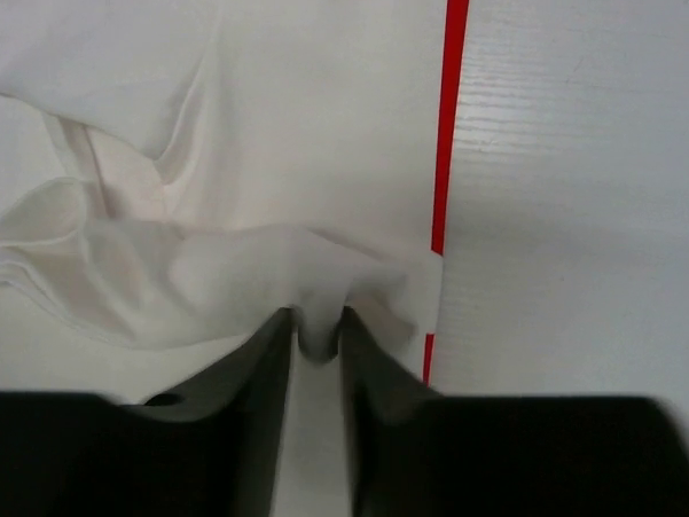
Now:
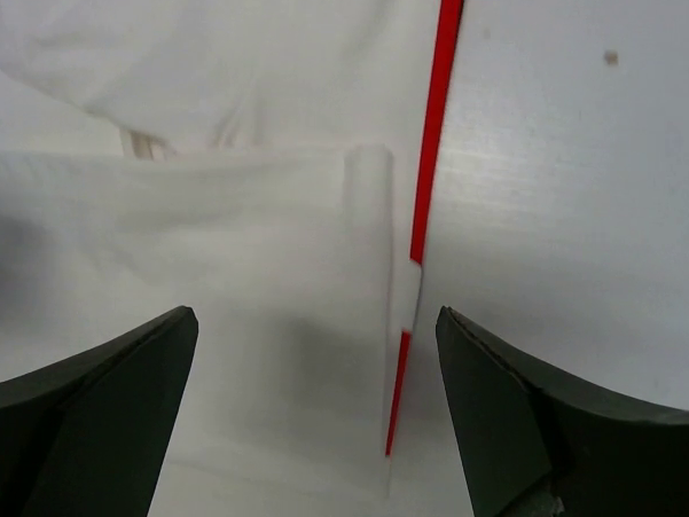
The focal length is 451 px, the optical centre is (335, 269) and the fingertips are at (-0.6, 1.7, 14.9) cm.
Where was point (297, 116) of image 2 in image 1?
[274, 76]
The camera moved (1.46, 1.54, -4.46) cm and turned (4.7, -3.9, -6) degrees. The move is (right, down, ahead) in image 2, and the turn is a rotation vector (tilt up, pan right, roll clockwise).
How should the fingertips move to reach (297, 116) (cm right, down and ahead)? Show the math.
In image 1: (274, 76)
Lens distortion: small
Without the rotation = (274, 76) rotated by (-4.7, 3.9, 6) degrees = (324, 116)
Parallax in x = 324 − 297 = 27 px
Pixels from centre = 324 − 335 = -11 px
Depth = (focal length × move right − pixels from centre × move ahead) ÷ parallax = (451 × 1.46 − (-11) × (-4.46)) ÷ 27 = (658.46 − 49.06) ÷ 27 = 609.4 ÷ 27 = 22.6 cm
Right of the camera = (x − centre x) × depth ÷ focal length = (297 − 335) × 22.6 ÷ 451 = -1.9 cm
Down from the camera = (y − centre y) × depth ÷ focal length = (116 − 269) × 22.6 ÷ 451 = -7.7 cm
From the fingertips = (right, down, depth) − fingertips = (-1.9, -7.7, 22.6) − (-0.6, 1.7, 14.9) = (-1.3, -9.4, 7.7) cm
Between the fingers? no
